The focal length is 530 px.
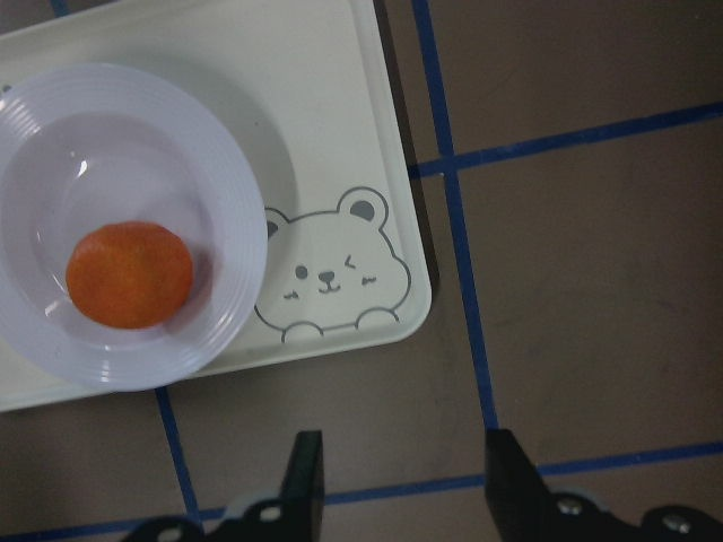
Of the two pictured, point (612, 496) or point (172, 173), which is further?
point (612, 496)

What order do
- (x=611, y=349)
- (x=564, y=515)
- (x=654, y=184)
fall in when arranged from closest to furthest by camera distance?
(x=564, y=515), (x=654, y=184), (x=611, y=349)

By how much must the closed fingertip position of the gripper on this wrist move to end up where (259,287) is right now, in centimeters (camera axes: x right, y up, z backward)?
(-8.2, 4.7, -19.4)

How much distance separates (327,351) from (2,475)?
301 mm

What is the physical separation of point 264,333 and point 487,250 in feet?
0.563

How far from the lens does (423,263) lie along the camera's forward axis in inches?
14.29

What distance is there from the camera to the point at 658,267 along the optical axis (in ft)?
1.160

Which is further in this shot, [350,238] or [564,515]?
[350,238]

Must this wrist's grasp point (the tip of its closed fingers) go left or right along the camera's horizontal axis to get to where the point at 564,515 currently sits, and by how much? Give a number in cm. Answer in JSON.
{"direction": "right", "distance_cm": 2.9}

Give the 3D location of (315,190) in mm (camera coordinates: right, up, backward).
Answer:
(-33, 56, -365)

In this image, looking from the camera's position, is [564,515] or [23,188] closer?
[564,515]

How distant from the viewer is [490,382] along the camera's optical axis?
379 mm

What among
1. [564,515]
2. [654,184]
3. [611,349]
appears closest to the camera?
[564,515]

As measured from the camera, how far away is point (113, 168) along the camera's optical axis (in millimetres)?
367

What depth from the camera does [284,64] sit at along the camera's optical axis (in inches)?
13.84

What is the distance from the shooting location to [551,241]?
0.357 metres

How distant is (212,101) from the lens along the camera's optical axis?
361mm

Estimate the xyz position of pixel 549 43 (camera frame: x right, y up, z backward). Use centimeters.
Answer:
(11.8, 14.5, -33.4)

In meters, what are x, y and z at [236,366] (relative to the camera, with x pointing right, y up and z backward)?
(-0.093, -0.070, -0.385)

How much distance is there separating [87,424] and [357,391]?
21.8 cm

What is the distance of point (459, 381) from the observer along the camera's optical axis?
1.251 feet

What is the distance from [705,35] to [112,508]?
0.548 metres

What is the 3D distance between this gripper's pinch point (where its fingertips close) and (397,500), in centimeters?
27.1

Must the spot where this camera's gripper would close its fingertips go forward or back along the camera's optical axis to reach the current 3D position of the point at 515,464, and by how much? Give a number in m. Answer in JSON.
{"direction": "back", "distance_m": 0.028}

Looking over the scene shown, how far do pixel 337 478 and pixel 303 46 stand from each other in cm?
31.3

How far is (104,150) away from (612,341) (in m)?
0.376

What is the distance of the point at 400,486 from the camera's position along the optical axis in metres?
0.401
